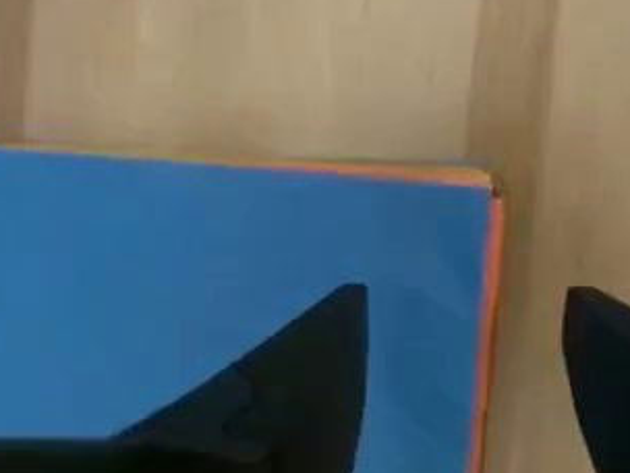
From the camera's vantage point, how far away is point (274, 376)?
73mm

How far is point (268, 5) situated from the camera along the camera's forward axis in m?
0.141

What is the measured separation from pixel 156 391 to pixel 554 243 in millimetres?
87

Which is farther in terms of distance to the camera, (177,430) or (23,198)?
(23,198)

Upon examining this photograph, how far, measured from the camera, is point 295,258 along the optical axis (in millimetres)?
134

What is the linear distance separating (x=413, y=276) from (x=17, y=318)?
8.4 cm

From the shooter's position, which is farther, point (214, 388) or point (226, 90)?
point (226, 90)

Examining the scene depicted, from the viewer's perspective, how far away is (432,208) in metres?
0.124

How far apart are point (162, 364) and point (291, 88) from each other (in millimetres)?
63

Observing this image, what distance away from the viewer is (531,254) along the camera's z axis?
0.437 feet

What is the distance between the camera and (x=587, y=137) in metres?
0.128

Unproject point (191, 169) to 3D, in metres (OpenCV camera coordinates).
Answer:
(-0.024, -0.014, 0.139)

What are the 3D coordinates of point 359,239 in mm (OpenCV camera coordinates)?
(9, 1, 130)

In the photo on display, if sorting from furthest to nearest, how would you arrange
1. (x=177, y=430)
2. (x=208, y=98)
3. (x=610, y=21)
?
(x=208, y=98) → (x=610, y=21) → (x=177, y=430)

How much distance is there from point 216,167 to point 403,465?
2.73 inches

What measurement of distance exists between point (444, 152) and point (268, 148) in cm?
3.7

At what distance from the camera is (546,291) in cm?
13.3

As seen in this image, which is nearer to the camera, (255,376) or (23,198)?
(255,376)

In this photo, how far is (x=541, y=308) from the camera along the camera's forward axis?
13.4cm

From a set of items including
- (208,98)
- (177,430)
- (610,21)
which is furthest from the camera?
(208,98)

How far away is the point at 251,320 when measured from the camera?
0.455ft

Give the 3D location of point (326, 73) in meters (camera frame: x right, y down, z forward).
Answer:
(0.003, -0.034, 0.140)
